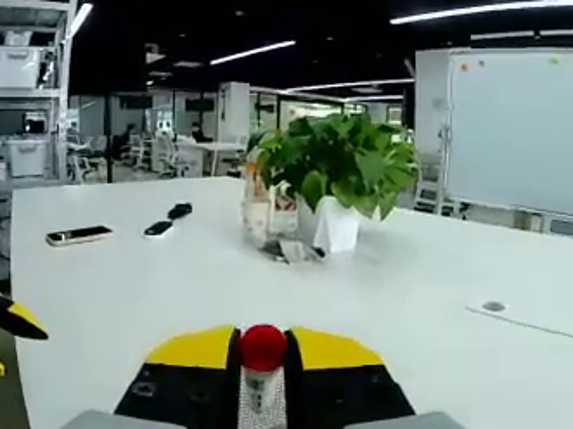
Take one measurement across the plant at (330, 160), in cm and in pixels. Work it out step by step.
Actual size ≈ 34.6 cm
Opposite edges: (261, 153), (416, 169)
Apparent size = sqrt((416 - 261)^2 + (169 - 153)^2) = 156 px
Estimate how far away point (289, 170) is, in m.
0.783
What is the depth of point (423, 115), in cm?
503.3
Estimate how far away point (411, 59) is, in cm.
515.9
